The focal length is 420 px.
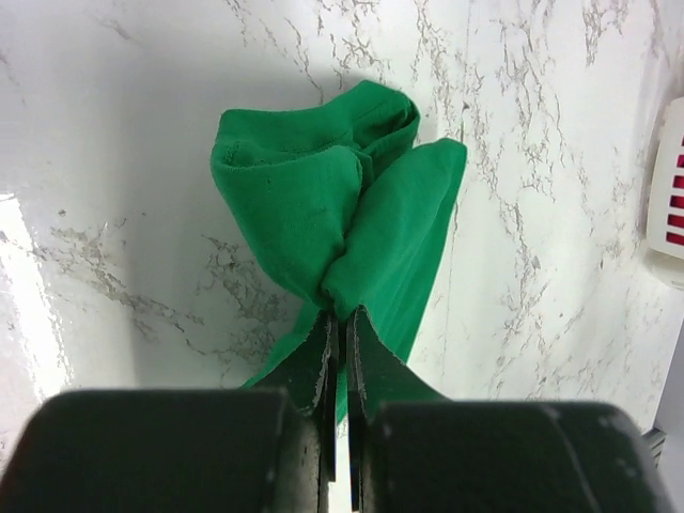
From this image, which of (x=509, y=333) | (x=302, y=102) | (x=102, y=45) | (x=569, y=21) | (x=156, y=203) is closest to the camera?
(x=102, y=45)

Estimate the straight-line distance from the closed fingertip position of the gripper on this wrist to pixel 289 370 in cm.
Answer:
6.4

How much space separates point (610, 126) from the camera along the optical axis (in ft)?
1.357

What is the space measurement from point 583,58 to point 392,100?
224 mm

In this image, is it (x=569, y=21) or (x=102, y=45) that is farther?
(x=569, y=21)

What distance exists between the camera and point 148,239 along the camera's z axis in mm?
226

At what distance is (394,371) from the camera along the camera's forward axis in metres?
0.085

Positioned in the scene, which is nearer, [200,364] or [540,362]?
[200,364]

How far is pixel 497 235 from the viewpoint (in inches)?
14.61

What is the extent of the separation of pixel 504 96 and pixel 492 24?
0.054 meters

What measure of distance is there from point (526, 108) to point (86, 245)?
0.333 meters

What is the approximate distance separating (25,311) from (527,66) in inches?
14.77

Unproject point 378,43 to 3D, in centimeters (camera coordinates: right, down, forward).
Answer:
(1.9, -13.5, 26.2)

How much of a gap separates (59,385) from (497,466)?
0.261m

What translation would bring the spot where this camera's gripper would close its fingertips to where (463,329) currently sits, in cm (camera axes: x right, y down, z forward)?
(10.7, 4.7, 23.5)

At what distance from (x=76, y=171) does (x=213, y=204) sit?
67 millimetres

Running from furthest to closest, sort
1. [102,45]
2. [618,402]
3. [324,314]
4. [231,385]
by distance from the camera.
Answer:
[618,402] > [231,385] > [102,45] > [324,314]

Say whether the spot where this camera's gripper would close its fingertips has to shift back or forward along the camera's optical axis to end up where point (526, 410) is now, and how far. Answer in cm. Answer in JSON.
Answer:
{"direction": "back", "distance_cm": 11.6}

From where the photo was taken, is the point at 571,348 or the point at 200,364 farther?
the point at 571,348

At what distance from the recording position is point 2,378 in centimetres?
20.9

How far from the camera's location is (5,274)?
19.8 centimetres

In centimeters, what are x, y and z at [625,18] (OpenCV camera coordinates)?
(25.3, -21.9, 37.9)

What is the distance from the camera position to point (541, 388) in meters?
0.490

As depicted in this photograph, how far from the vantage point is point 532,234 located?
0.397 m

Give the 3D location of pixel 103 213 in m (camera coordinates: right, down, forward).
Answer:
(-0.124, -0.023, 0.211)

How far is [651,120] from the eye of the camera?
0.448 metres

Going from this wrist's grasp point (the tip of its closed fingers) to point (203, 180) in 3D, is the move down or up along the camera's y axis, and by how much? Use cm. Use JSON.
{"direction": "up", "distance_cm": 6.2}
